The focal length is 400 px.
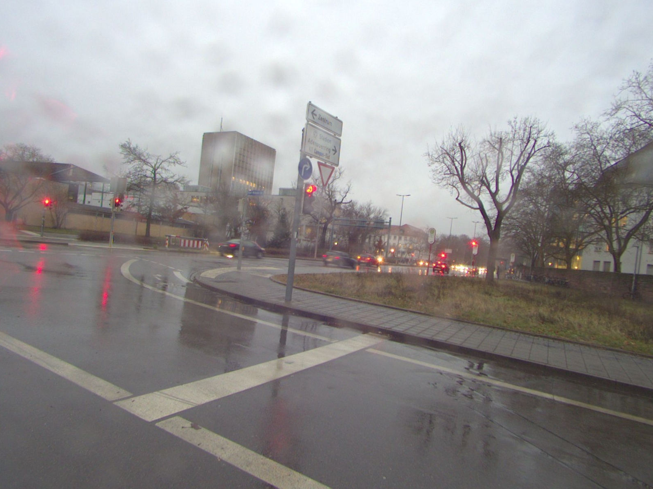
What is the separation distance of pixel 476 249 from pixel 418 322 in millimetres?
36842

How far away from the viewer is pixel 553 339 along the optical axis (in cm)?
976

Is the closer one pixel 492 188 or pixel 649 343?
pixel 649 343

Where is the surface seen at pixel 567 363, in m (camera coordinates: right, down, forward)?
(4.42, 2.12, 7.59)

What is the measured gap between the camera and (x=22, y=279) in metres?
9.16

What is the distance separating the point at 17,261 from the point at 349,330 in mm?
11045

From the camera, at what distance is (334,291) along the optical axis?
13.0m

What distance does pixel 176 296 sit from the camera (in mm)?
10000

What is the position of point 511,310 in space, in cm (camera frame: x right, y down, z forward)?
(560, 194, 1246)

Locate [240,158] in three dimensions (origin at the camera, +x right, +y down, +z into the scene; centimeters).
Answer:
(-234, -225, 1093)

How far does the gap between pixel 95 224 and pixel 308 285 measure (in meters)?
52.7

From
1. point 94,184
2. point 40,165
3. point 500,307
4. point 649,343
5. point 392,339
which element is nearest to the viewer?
point 392,339

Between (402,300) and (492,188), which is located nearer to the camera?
(402,300)

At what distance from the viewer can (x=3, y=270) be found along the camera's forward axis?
10528 millimetres

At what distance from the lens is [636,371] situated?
7459 mm

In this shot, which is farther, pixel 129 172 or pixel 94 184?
pixel 94 184

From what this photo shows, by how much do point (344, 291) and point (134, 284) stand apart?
260 inches

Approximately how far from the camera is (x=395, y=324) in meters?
9.25

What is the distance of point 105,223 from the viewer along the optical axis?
188 feet

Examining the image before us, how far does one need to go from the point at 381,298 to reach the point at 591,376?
6.26 metres

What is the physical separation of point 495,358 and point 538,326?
3.96 m

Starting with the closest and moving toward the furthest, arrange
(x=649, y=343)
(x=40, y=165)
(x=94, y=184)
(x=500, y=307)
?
(x=649, y=343), (x=500, y=307), (x=40, y=165), (x=94, y=184)

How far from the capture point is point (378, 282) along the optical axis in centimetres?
1750
